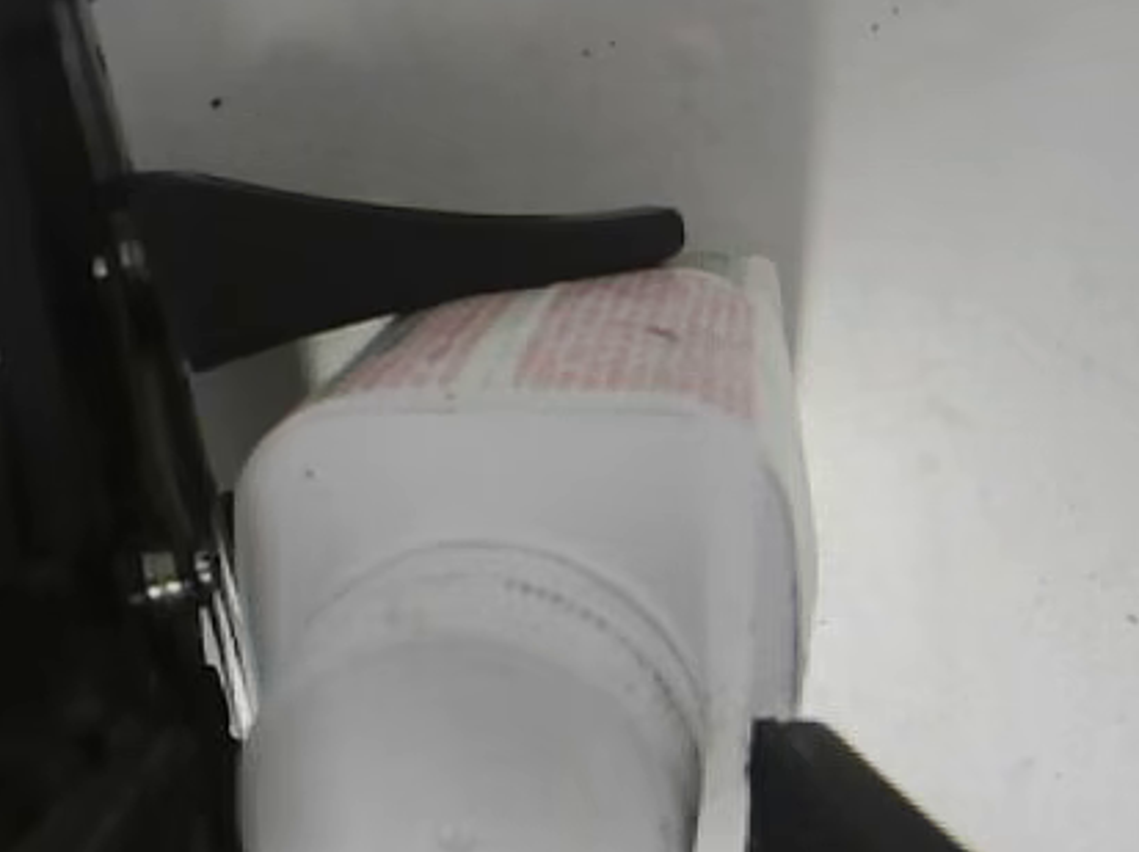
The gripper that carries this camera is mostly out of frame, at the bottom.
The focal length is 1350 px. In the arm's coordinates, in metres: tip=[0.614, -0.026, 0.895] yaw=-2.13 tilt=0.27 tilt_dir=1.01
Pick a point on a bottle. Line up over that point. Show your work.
Bottle: pixel (528, 536)
Where the gripper would land: (476, 826)
Gap right in the image ≈ 0.002 m
Gap up in the image ≈ 0.025 m
Image right, in the arm's axes = (cos(yaw), sin(yaw)) = (cos(-2.13), sin(-2.13)) = (-0.531, -0.848)
Image up, in the arm's axes = (-sin(yaw), cos(yaw)) = (0.848, -0.531)
Move = gap right × image right + gap up × image up = 0.002 × (-0.531, -0.848) + 0.025 × (0.848, -0.531) = (0.020, -0.015) m
Target = tip + move = (0.614, -0.026) + (0.020, -0.015) = (0.634, -0.041) m
Length of the move = √(0.020² + (-0.015)²) = 0.025 m
Lined up to begin with (within 0.02 m)? 0.025 ≥ 0.02, so no
